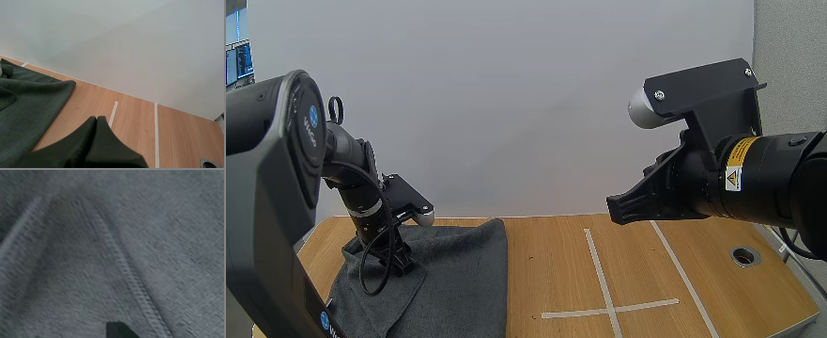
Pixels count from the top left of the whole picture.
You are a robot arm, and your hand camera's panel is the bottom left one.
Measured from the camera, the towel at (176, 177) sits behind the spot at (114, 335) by 57 mm.
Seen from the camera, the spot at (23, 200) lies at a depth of 170 mm.
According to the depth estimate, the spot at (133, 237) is 169 mm from the camera.
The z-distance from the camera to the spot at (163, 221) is 167 mm.
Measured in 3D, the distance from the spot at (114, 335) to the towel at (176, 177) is 90 mm.
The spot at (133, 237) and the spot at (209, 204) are 39 mm apart.
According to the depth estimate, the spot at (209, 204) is 164 mm from the camera.
